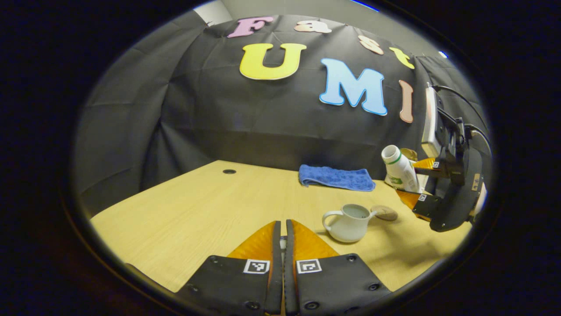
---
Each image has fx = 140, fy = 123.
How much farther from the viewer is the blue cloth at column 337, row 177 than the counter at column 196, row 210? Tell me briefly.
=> About 0.293 meters further away.
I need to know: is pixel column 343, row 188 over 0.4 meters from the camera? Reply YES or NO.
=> YES
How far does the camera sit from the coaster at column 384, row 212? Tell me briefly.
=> 0.309 meters.
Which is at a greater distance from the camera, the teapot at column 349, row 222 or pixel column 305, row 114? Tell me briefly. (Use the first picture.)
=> pixel column 305, row 114
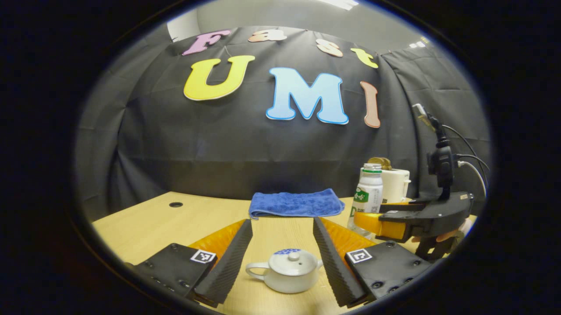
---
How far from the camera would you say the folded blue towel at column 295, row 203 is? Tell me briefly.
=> 0.489 meters, roughly.
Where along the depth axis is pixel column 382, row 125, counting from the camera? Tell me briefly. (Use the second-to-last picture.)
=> Approximately 0.584 meters.
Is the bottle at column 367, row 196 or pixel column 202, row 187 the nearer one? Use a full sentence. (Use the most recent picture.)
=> The bottle at column 367, row 196 is closer to the camera.
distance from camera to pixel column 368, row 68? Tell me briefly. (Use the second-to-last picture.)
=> It's about 0.517 meters away.
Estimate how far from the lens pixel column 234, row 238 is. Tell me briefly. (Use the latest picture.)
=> It's roughly 0.096 meters from the lens.
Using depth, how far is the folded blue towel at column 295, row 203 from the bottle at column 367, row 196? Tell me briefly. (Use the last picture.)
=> Approximately 0.322 meters.
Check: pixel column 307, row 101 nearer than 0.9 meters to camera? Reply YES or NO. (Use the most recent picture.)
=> YES
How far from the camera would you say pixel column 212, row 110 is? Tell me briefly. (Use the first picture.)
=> 0.613 meters from the camera.
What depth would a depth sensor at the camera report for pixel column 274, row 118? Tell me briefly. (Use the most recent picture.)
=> Estimated at 0.571 meters.
